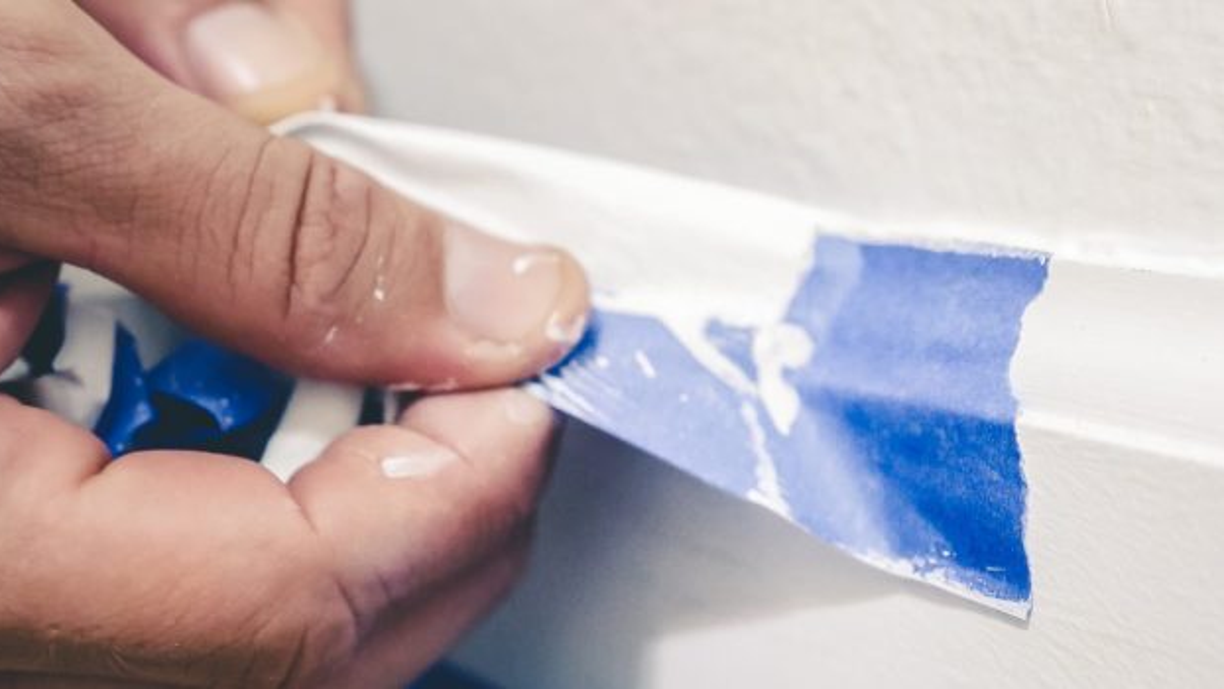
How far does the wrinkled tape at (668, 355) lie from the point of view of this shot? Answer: 21.6 cm
